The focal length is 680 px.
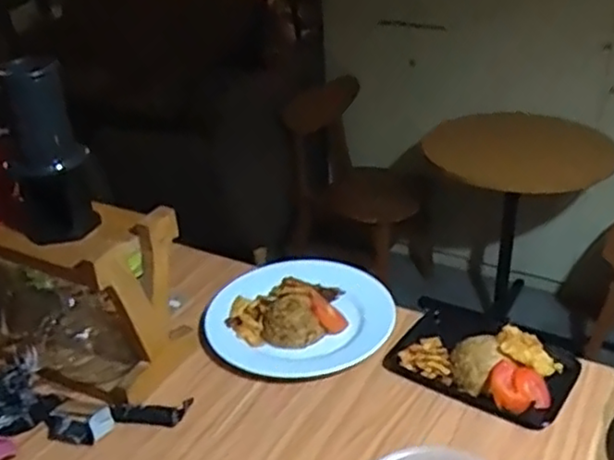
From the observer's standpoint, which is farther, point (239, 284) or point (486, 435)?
point (239, 284)

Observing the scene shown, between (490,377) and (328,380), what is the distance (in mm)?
195

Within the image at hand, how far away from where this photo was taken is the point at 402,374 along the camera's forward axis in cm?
84.6

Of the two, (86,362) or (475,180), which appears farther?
(475,180)

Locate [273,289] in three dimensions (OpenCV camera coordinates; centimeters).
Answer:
(-4.9, 8.6, 98.6)

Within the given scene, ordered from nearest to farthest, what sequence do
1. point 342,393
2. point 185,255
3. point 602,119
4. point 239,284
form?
point 342,393, point 239,284, point 185,255, point 602,119

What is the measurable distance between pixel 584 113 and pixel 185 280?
175.3cm

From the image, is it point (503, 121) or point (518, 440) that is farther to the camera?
point (503, 121)

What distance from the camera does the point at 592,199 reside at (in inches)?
95.68

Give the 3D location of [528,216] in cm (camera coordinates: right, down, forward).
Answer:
(79.0, -4.8, 240.4)

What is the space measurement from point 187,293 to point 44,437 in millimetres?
313

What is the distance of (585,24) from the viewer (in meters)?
2.17

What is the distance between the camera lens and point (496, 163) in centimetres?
206.2

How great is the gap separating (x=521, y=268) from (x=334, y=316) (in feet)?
5.98

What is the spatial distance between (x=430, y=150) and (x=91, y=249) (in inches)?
59.40

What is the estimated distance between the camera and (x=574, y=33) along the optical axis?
2199mm

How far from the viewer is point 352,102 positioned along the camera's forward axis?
2.93 metres

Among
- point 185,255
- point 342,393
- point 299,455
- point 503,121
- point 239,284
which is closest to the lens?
point 299,455

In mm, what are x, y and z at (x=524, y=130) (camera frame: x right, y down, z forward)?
(644, -294, 1992)

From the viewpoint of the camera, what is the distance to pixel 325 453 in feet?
2.43

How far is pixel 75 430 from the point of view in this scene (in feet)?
2.55

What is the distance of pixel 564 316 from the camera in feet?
8.35

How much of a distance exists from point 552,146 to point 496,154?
0.538ft
